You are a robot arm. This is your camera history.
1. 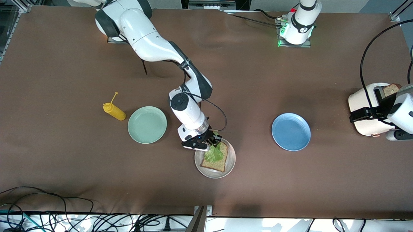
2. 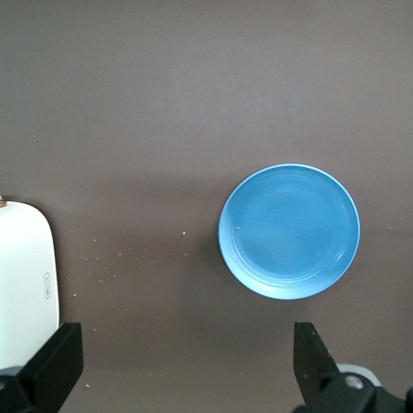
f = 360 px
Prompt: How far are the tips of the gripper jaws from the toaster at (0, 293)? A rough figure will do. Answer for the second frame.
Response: Around 13 in, I'd say.

